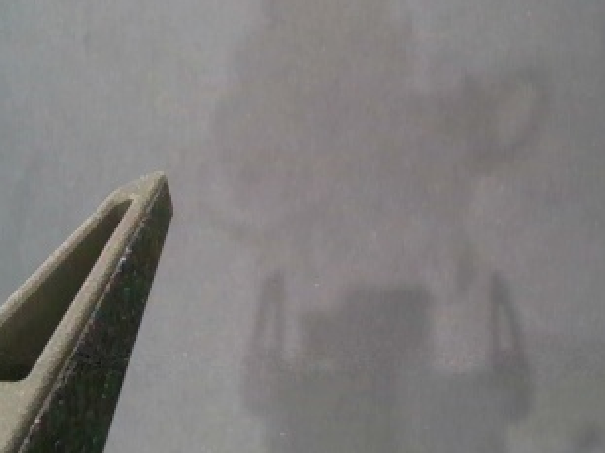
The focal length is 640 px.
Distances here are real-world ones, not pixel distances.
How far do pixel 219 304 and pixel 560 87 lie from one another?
191mm

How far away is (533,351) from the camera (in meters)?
0.288

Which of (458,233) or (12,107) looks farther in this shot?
(12,107)

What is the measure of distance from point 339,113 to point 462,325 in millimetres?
115

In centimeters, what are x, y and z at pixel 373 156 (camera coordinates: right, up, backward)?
(3.4, 3.3, -30.1)

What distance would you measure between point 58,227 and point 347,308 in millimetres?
142

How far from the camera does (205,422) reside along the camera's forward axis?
302 mm

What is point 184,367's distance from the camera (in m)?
0.305

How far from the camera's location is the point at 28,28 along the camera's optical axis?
320 mm

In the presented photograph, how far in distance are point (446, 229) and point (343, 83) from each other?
0.085 metres

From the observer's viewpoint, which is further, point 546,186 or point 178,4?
point 178,4

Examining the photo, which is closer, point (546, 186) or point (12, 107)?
point (546, 186)

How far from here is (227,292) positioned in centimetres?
30.5

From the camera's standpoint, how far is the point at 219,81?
31.0cm

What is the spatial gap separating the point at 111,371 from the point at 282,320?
0.675ft

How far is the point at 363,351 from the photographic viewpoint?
0.973 ft

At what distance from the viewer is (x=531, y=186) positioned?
0.292 meters

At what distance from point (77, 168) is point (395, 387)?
18.2 cm

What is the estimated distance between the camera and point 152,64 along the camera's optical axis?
31.4 cm

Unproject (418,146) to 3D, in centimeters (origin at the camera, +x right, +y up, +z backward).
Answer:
(5.5, 3.8, -29.9)

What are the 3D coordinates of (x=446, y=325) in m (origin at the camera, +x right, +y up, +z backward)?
(0.067, -0.046, -0.293)
